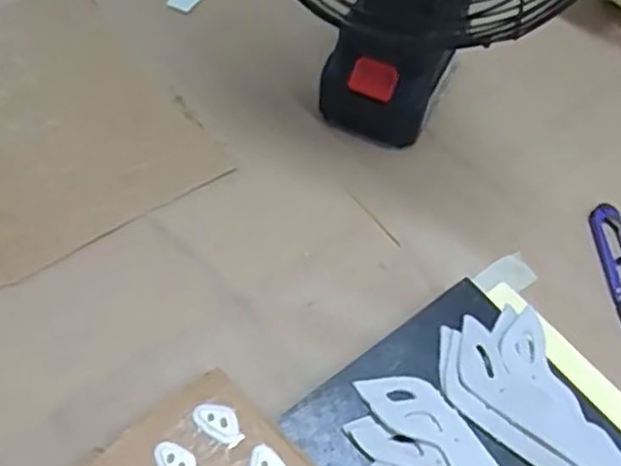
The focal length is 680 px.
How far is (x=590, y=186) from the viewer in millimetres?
474

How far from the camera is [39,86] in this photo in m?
0.485

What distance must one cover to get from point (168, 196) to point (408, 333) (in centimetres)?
18.0

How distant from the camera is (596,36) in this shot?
1.811 feet

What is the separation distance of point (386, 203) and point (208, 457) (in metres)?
0.205

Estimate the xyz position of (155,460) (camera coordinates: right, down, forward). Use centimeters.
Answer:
(-7.6, 11.1, 33.0)

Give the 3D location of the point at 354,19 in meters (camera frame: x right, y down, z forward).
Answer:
(0.028, -0.136, 0.432)

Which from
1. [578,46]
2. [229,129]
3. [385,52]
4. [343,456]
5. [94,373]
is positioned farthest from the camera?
[578,46]

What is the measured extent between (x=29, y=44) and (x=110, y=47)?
0.211ft

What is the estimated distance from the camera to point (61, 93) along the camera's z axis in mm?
481

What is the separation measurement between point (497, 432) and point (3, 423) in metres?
0.258

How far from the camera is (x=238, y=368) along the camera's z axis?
37.3cm

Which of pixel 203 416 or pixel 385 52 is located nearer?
pixel 203 416

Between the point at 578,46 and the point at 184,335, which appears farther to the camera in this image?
the point at 578,46

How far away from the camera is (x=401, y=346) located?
0.376 meters

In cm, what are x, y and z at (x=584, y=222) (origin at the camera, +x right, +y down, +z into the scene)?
(18.1, -0.7, 45.8)

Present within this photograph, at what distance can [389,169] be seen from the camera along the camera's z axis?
18.68 inches

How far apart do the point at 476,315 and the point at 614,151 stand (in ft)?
0.629

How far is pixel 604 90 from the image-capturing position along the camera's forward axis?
519 mm

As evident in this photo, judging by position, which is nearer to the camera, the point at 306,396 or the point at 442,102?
the point at 306,396

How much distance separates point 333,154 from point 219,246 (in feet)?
0.371

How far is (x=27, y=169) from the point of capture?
0.445 meters

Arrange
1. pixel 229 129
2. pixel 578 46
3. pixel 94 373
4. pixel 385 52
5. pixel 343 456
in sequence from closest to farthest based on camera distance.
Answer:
pixel 343 456 → pixel 94 373 → pixel 385 52 → pixel 229 129 → pixel 578 46
